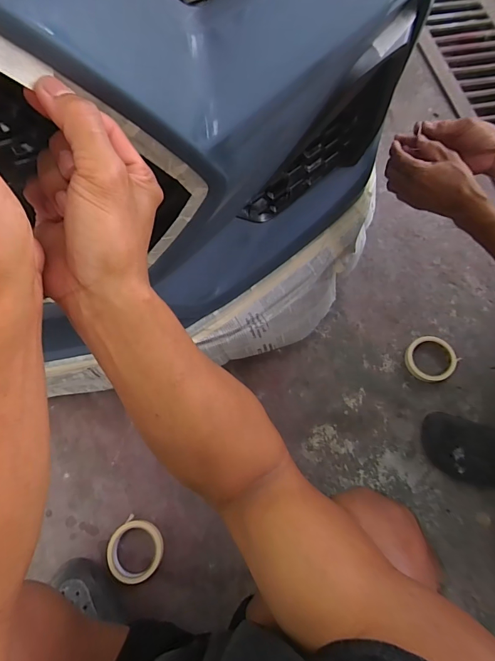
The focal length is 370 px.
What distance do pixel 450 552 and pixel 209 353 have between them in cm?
57.4

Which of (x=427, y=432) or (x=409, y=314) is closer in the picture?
(x=427, y=432)

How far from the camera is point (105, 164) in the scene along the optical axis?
0.202m

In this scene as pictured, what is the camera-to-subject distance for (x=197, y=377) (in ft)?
0.922

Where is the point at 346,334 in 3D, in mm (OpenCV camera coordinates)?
(216, 9, 813)

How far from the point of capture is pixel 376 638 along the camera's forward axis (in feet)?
0.731

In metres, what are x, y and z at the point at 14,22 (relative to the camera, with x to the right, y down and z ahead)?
(-0.113, -0.150, 0.180)

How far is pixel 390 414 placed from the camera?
75.9 cm

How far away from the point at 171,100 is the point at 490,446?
0.752 metres

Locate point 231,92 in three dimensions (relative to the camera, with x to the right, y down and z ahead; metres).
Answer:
(-0.013, -0.191, 0.298)

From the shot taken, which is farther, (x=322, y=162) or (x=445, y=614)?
(x=322, y=162)

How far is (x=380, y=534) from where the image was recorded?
13.10 inches

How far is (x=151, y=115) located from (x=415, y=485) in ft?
2.468

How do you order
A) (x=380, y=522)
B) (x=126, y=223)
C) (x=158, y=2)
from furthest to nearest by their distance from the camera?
(x=380, y=522)
(x=158, y=2)
(x=126, y=223)

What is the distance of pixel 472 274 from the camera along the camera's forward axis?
34.40 inches

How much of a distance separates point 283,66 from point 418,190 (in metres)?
0.368

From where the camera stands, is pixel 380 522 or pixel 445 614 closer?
pixel 445 614

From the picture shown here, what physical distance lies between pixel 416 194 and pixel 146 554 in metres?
0.781

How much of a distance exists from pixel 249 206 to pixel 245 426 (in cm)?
38.1

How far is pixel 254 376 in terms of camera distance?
0.788 meters

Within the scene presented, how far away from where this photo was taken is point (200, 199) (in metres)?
0.357

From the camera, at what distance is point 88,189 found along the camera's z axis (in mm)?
202

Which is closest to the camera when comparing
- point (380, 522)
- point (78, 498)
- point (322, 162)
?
point (380, 522)
